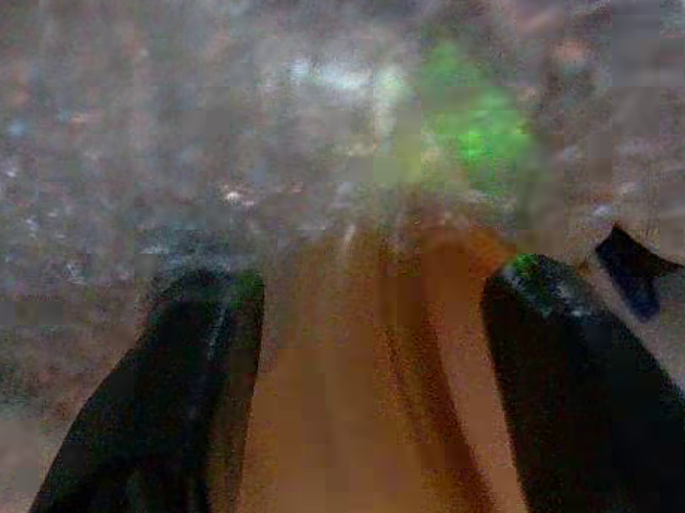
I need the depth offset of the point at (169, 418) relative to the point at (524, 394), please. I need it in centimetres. -2.1
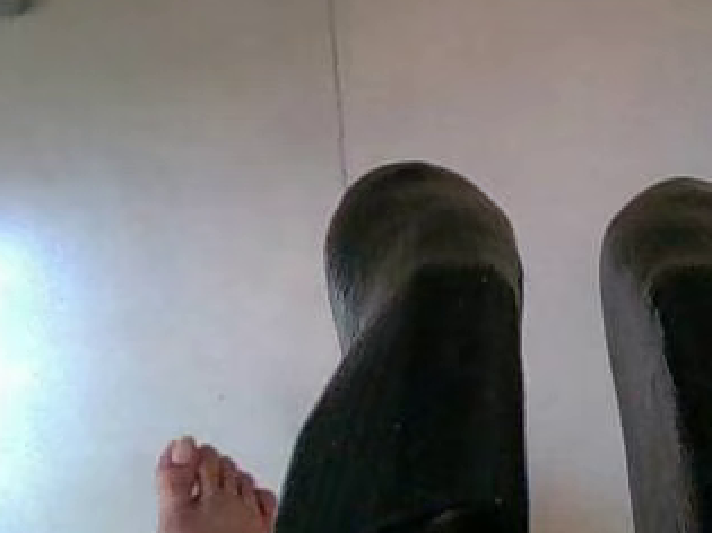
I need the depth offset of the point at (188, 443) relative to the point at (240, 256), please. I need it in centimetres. -12.0
